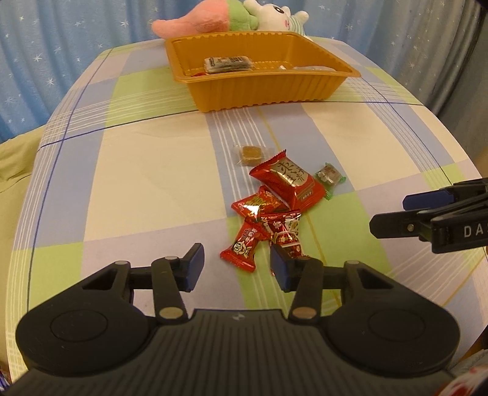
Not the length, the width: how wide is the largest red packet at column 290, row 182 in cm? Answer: approximately 3.6 centimeters
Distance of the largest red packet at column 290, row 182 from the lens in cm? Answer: approximately 20.1 centimeters
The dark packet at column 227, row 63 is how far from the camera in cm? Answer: approximately 34.9 centimeters
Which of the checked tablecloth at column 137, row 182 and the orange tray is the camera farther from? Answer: the orange tray
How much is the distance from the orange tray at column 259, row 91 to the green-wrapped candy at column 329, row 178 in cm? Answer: approximately 14.9 centimeters
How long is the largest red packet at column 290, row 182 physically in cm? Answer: approximately 6.3 centimeters
